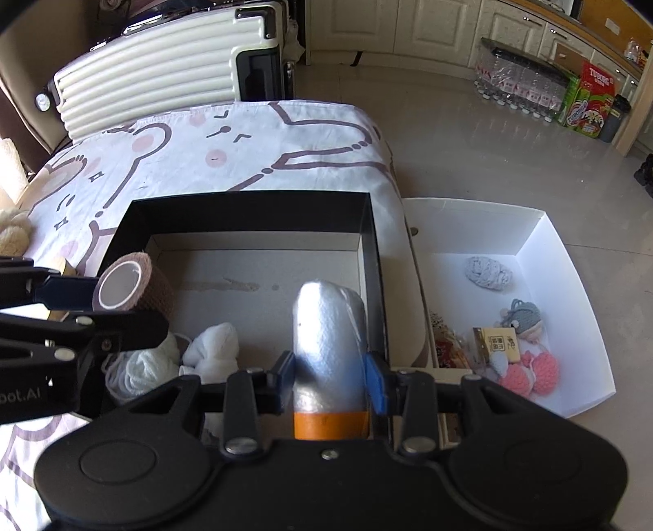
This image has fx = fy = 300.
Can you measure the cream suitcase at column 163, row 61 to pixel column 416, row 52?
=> around 43.4 inches
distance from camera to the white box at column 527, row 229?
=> around 17.3 inches
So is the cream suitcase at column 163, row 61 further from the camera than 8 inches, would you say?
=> yes
